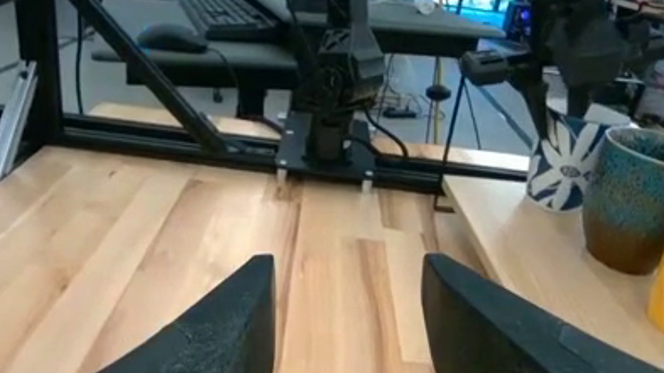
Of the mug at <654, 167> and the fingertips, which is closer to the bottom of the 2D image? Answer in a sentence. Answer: The fingertips are closer to the bottom edge than the mug at <654, 167>.
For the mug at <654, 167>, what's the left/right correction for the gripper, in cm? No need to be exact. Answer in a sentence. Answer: Laterally, the mug at <654, 167> lies away from the gripper tips by 28 centimeters right.
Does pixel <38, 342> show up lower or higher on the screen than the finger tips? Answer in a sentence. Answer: In the shot, pixel <38, 342> appears lower than the finger tips.
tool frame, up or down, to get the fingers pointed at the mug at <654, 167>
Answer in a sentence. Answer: In the gripper frame, pointing straight at the mug at <654, 167> requires the gripper to move down.
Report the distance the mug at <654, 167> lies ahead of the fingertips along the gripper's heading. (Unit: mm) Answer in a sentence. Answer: The approach depth from the fingertips to the mug at <654, 167> is about 326 millimeters.
